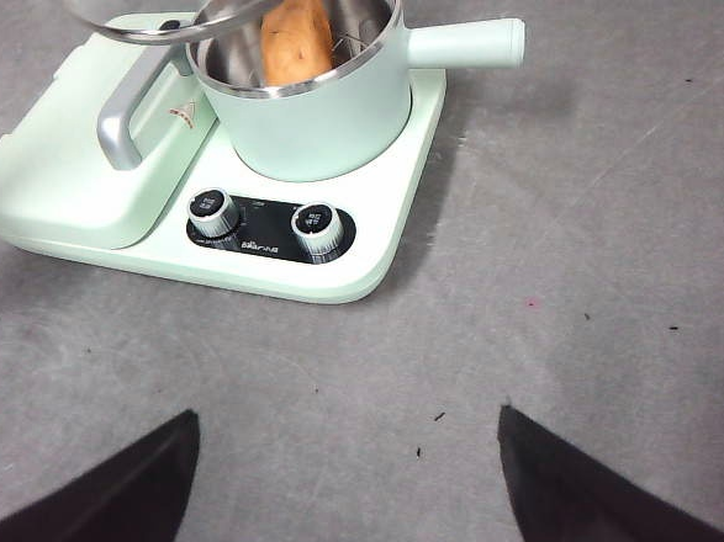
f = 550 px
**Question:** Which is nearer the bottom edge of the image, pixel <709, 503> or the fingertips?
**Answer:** Pixel <709, 503> is nearer the bottom of the image than the fingertips.

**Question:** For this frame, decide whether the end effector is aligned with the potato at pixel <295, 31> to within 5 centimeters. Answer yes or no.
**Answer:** no

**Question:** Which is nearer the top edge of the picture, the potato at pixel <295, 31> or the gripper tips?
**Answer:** The potato at pixel <295, 31> is nearer the top of the picture than the gripper tips.

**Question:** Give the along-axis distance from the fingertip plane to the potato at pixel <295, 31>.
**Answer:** Estimated 12.7 inches.

